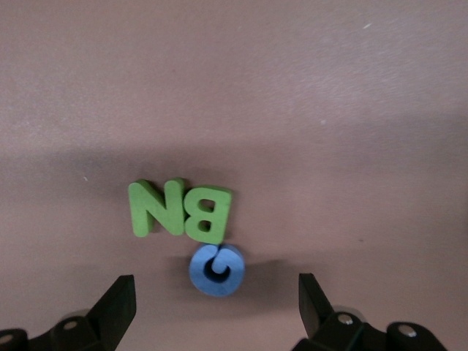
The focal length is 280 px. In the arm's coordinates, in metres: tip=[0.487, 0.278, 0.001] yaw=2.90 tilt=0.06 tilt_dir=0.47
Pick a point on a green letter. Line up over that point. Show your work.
Green letter: at (212, 234)
Where the gripper would land: (217, 279)
Error right in the image ≈ -0.002 m
Error up in the image ≈ 0.028 m
Image right, in the arm's axes = (cos(yaw), sin(yaw)) = (cos(2.90), sin(2.90)) = (-0.971, 0.239)
Image up, in the arm's axes = (-sin(yaw), cos(yaw)) = (-0.239, -0.971)
Move = error right × image right + error up × image up = -0.002 × (-0.971, 0.239) + 0.028 × (-0.239, -0.971) = (-0.005, -0.028) m
Target = tip + move = (0.487, 0.278) + (-0.005, -0.028) = (0.482, 0.250) m
Distance to move = √((-0.005)² + (-0.028)²) = 0.028 m
Lined up before moving (within 0.02 m)? 0.028 ≥ 0.02, so no
